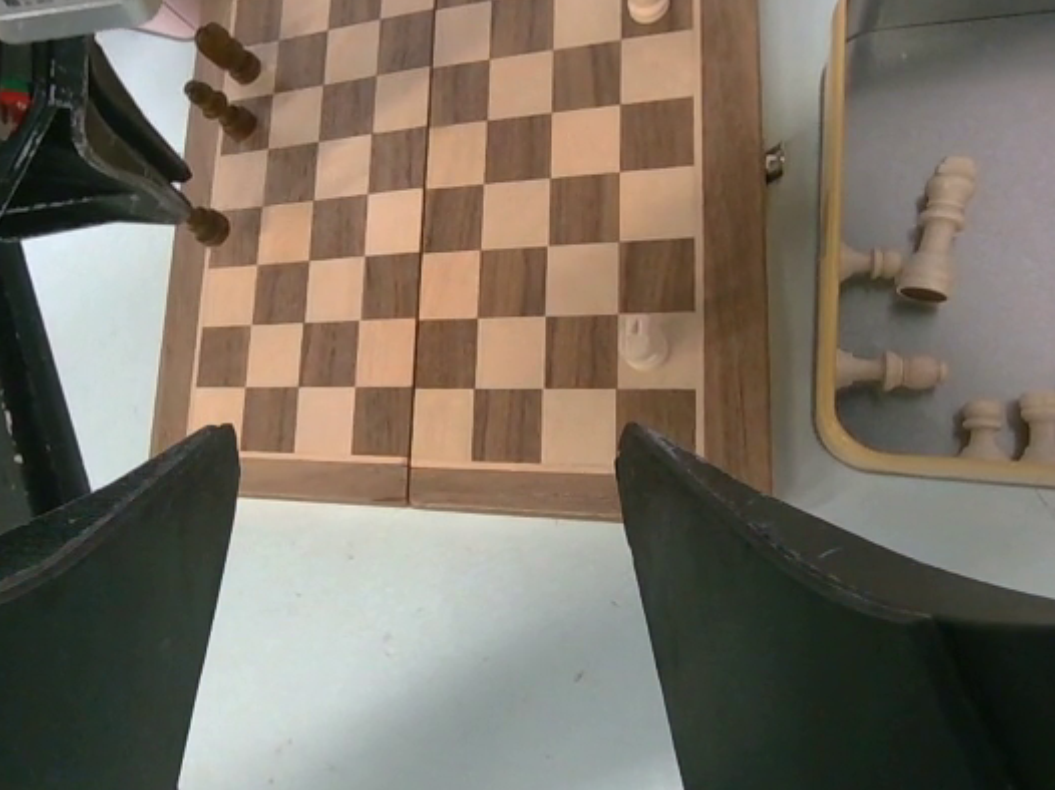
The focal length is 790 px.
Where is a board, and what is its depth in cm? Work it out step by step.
Pixel: (478, 177)
Opposite edges: (209, 202), (759, 189)
Size in pixels = √((759 − 209)² + (202 − 189)²) = 550 px
Real size ≈ 26.1 cm
Depth = focal length × real size ÷ size in pixels = 790 × 26.1 ÷ 550 = 37.5 cm
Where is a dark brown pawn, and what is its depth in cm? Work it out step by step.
Pixel: (215, 43)
Opposite edges: (199, 28), (254, 78)
Size in pixels = √((254 − 199)² + (78 − 28)²) = 74 px
Real size ≈ 3.7 cm
Depth = focal length × real size ÷ size in pixels = 790 × 3.7 ÷ 74 = 39.5 cm
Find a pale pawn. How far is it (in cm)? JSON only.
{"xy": [893, 369], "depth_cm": 28.1}
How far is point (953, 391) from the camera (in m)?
0.285
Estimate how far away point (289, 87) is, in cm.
39.8
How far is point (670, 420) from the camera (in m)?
0.301
